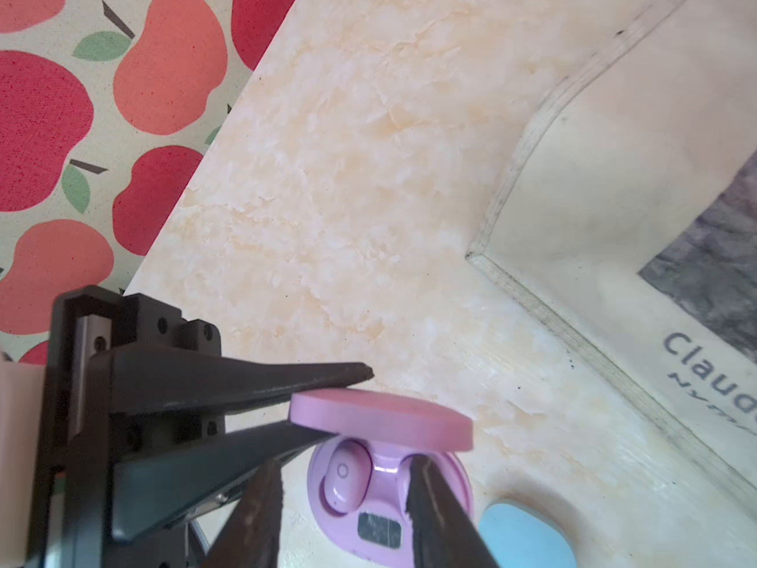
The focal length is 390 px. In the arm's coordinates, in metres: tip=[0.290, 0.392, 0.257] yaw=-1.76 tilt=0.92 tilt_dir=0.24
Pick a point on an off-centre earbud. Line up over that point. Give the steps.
Off-centre earbud: at (347, 475)
Going straight down, the gripper lands at: (497, 436)
Gap right in the image ≈ -0.013 m
Gap up in the image ≈ -0.002 m
Image right, in the arm's axes = (cos(yaw), sin(yaw)) = (cos(-1.76), sin(-1.76)) = (-0.188, -0.982)
Image up, in the arm's axes = (-sin(yaw), cos(yaw)) = (0.982, -0.188)
Move = gap right · image right + gap up · image up = -0.013 · (-0.188, -0.982) + (-0.002) · (0.982, -0.188) = (0.000, 0.013) m
Target = tip + move = (0.290, 0.392) + (0.000, 0.013) = (0.290, 0.405) m
Distance to move = √(0.000² + 0.013²) = 0.013 m
Lined up already (within 0.02 m)? 0.013 < 0.02, so yes
